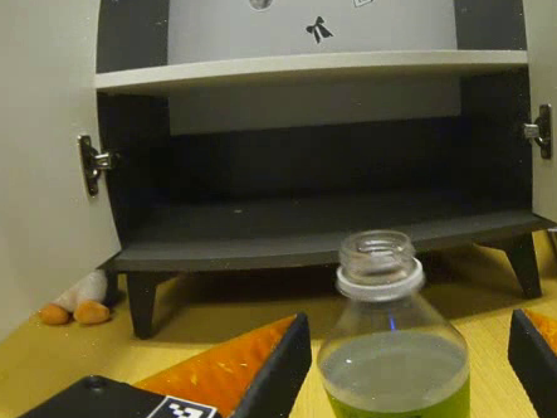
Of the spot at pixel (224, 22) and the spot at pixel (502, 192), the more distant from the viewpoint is the spot at pixel (224, 22).
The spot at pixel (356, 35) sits 22.7 inches from the camera.
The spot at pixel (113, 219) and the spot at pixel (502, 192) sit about 18.0 inches from each other.
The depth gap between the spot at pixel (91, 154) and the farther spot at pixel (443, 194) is 6.0 inches.
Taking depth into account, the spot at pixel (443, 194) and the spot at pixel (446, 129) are 6.0 inches apart.
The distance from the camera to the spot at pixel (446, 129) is 23.0 inches.
